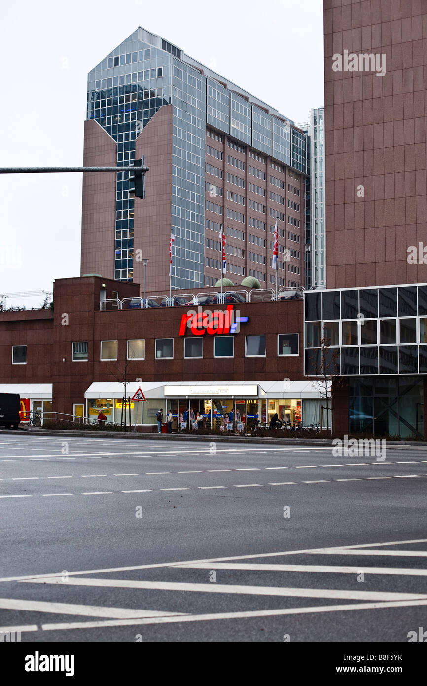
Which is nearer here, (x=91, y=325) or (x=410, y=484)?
(x=410, y=484)

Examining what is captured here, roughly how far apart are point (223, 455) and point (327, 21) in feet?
118

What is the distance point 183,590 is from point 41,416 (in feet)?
179

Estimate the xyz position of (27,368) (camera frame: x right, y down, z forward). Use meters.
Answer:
(-15.06, 2.09, 62.25)

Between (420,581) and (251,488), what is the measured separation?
26.2 feet

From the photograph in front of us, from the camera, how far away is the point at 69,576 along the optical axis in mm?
6965

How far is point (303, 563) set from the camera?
295 inches

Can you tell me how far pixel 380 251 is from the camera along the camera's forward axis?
4738 centimetres

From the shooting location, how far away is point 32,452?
25.8m

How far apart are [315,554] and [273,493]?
228 inches

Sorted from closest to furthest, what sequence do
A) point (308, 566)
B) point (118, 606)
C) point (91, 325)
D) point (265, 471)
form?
1. point (118, 606)
2. point (308, 566)
3. point (265, 471)
4. point (91, 325)

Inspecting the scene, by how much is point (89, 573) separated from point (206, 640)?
234cm

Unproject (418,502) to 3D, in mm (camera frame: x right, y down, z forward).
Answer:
(3293, 2556, 12367)

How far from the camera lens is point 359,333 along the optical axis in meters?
44.7

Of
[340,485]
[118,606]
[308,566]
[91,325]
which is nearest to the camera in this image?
[118,606]

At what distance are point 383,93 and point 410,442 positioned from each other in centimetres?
2296

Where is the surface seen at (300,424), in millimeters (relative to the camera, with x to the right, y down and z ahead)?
(5145, 4823, 45750)

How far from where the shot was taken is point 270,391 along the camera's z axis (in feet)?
161

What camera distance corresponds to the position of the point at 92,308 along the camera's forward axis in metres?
58.0

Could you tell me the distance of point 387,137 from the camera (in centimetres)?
4756

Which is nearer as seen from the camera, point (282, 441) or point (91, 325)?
point (282, 441)

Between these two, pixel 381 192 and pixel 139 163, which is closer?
pixel 139 163

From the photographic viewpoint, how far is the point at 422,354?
141 feet
